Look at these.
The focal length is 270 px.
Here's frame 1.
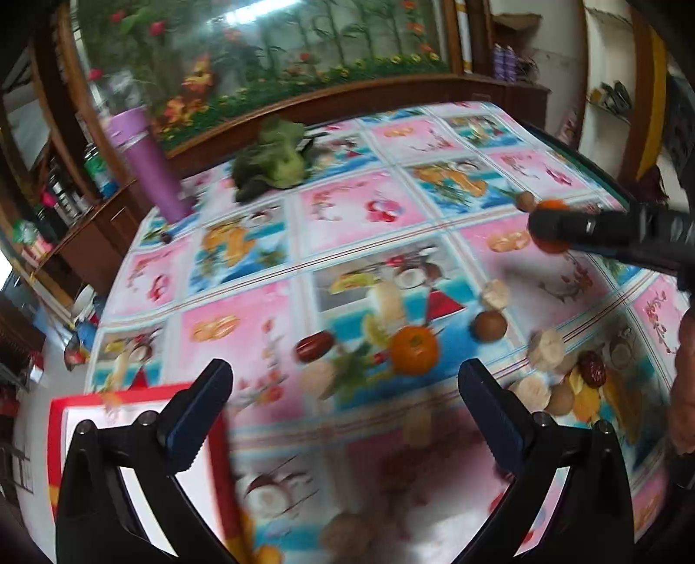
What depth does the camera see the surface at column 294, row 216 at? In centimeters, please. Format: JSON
{"result_cm": 27.4}
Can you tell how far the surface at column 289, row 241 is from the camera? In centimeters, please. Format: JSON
{"result_cm": 25.2}
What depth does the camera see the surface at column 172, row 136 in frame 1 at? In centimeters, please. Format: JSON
{"result_cm": 85.0}
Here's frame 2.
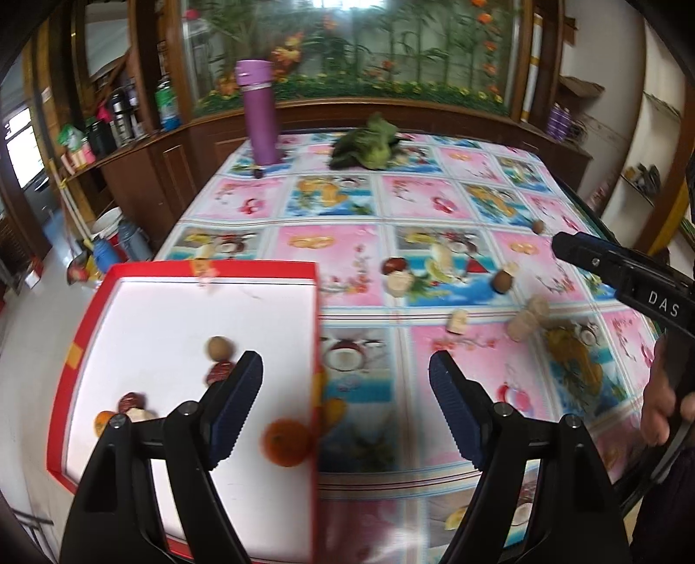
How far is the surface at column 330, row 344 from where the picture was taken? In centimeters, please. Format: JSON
{"result_cm": 22.7}
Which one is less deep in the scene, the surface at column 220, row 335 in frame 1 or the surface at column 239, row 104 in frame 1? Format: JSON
{"result": "surface at column 220, row 335 in frame 1"}
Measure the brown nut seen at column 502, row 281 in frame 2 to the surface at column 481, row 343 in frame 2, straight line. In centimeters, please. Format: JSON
{"result_cm": 7.7}
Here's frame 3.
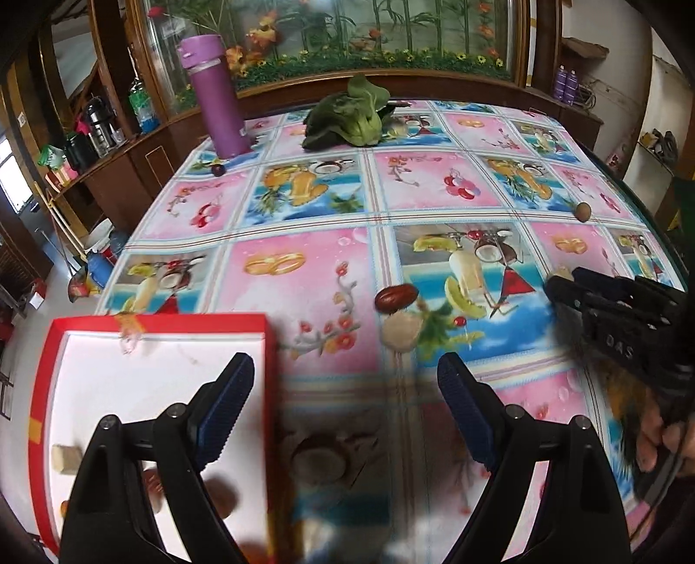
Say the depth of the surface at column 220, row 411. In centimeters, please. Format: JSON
{"result_cm": 7.7}
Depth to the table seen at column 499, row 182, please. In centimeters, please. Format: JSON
{"result_cm": 26.1}
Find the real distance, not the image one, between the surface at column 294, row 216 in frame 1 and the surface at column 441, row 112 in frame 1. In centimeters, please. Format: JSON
{"result_cm": 33.2}
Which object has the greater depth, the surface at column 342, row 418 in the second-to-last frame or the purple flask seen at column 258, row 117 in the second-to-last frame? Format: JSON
{"result": "purple flask seen at column 258, row 117 in the second-to-last frame"}
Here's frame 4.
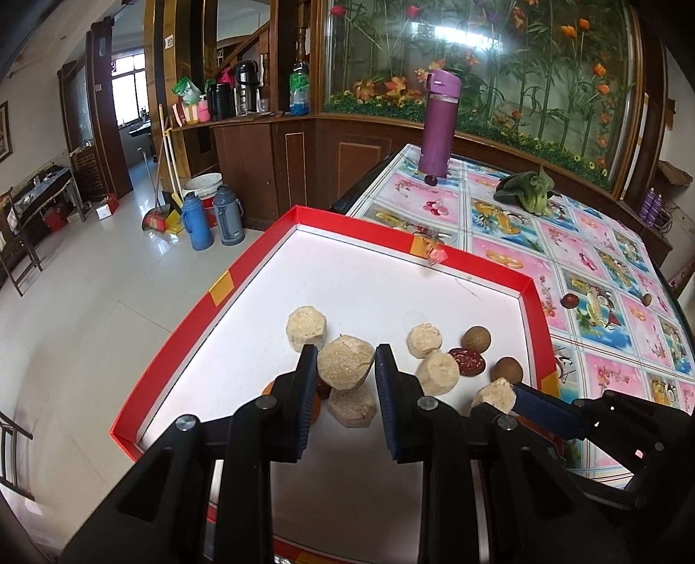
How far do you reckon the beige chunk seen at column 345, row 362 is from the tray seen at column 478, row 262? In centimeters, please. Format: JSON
{"result_cm": 18.9}
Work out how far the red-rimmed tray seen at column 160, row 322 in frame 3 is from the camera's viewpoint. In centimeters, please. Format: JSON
{"result_cm": 15.6}
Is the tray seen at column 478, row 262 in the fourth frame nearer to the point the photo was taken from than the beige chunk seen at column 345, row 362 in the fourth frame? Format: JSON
{"result": false}
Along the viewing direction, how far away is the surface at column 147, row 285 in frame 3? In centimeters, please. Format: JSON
{"result_cm": 21.2}
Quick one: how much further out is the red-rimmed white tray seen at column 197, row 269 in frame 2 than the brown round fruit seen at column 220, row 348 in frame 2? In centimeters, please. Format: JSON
{"result_cm": 4.3}
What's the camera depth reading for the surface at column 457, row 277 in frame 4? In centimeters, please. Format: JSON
{"result_cm": 25.2}
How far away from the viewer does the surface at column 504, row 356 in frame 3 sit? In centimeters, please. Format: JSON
{"result_cm": 14.8}
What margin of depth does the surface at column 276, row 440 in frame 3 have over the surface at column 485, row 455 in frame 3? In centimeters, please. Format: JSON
{"result_cm": 7.1}
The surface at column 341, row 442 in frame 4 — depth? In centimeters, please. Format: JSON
{"result_cm": 13.6}
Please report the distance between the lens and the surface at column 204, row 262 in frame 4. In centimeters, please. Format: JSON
{"result_cm": 141.3}
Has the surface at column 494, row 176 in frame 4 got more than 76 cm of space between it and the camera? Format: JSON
{"result": false}
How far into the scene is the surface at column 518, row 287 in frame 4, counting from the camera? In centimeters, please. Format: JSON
{"result_cm": 23.4}
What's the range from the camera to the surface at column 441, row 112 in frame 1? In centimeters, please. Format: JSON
{"result_cm": 37.0}
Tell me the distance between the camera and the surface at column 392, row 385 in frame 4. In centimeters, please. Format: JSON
{"result_cm": 8.8}
